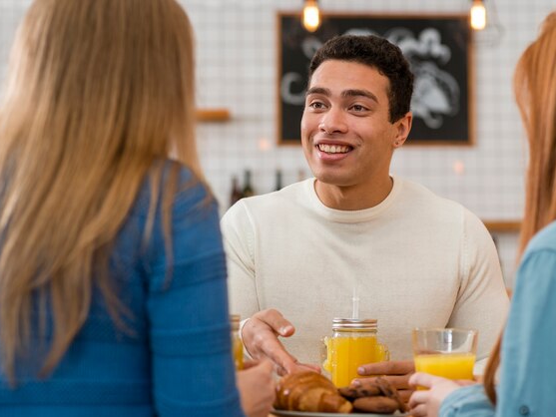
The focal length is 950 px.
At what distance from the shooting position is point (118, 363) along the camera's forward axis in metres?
1.19

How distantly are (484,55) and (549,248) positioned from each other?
12.2 feet

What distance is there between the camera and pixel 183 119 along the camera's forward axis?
1.25 meters

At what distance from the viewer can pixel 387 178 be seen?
249 cm

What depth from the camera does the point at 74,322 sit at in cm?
114

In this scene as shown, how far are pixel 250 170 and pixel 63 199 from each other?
11.3 ft

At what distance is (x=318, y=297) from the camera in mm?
2329

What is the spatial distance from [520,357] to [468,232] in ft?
4.24

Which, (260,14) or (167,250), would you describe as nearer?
(167,250)

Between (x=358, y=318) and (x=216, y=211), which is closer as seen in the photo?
(x=216, y=211)

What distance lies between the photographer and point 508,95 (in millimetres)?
4674

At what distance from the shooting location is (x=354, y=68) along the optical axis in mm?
2414

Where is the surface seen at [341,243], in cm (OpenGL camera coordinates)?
(16, -9, -237)

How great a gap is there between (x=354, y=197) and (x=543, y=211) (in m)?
1.15

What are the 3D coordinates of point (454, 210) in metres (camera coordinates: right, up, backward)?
(0.45, -0.01, -2.46)

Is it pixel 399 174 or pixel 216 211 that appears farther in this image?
pixel 399 174

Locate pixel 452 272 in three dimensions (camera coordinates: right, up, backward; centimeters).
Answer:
(43, -16, -233)

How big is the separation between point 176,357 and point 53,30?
441 mm

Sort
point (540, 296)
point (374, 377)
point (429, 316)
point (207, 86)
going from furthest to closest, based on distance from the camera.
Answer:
1. point (207, 86)
2. point (429, 316)
3. point (374, 377)
4. point (540, 296)

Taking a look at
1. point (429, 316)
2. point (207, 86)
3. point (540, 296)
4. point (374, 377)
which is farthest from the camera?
point (207, 86)

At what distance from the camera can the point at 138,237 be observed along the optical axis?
1163 millimetres

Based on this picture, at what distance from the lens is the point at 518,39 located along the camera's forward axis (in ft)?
15.4

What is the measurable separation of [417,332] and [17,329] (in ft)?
2.30
